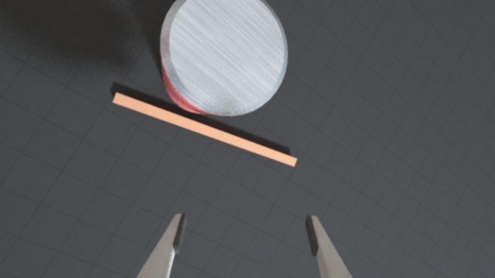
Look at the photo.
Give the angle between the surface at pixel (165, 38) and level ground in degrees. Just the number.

43

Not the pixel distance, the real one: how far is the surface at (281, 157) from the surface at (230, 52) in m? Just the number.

0.154

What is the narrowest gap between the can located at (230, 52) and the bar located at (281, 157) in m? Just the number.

0.007

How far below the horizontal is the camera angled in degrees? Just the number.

72

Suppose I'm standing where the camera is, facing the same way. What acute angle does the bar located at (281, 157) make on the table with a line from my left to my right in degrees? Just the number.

21

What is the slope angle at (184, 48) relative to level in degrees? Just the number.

0

